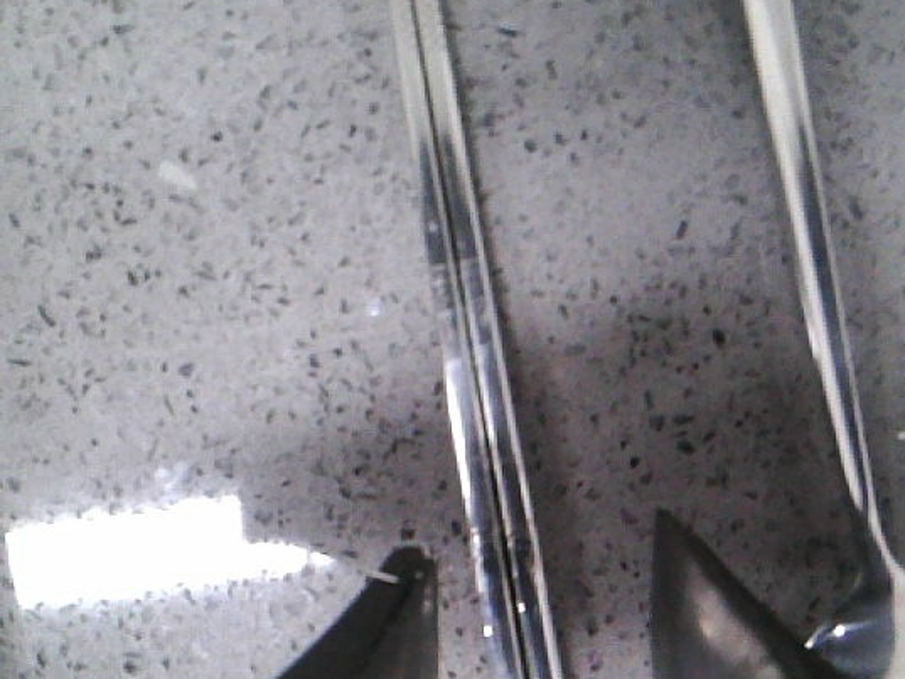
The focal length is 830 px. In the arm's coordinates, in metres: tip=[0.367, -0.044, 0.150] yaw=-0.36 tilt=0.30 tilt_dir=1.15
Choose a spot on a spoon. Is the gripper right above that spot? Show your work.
Spoon: at (897, 637)
Spot straight below the gripper: (549, 541)
Error right in the image ≈ 0.063 m
Error up in the image ≈ -0.019 m
Image right, in the arm's axes = (cos(yaw), sin(yaw)) = (cos(-0.36), sin(-0.36)) = (0.936, -0.352)
Image up, in the arm's axes = (-sin(yaw), cos(yaw)) = (0.352, 0.936)
Move = error right × image right + error up × image up = 0.063 × (0.936, -0.352) + (-0.019) × (0.352, 0.936) = (0.052, -0.040) m
Goal = tip + move = (0.367, -0.044) + (0.052, -0.040) = (0.419, -0.084) m
Distance to move = √(0.052² + (-0.040)²) = 0.066 m
Lined up (within 0.02 m)? 0.066 ≥ 0.02, so no
